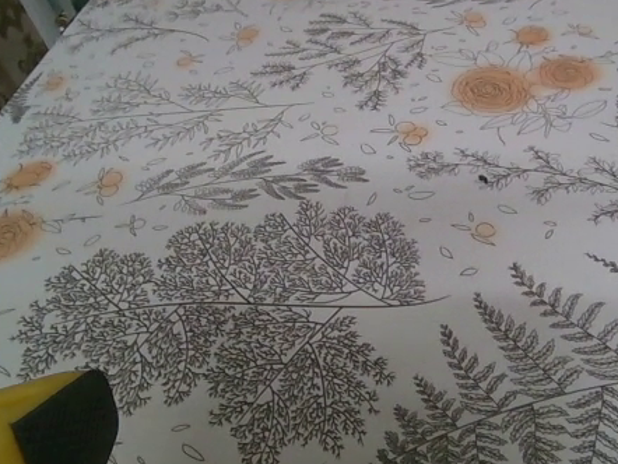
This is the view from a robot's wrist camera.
(1) Given 50 cm, is the point at (504, 87) nearer the camera than that? (yes/no)
Solution: Yes.
(2) The point at (39, 324) is how far from the camera? Answer in a sentence.
Solution: It's 22.3 cm away.
(3) What's the camera depth reading for the point at (91, 410)? Tell me briefly.
Solution: About 9.4 cm.
(4) Which is at a greater distance from the camera, the point at (195, 25) or the point at (105, 309)? Answer in a sentence.
Solution: The point at (195, 25) is deeper.
(5) From this vantage point, how far off is the point at (497, 162)? Answer in a sentence.
Solution: The point at (497, 162) sits about 23.5 cm away.
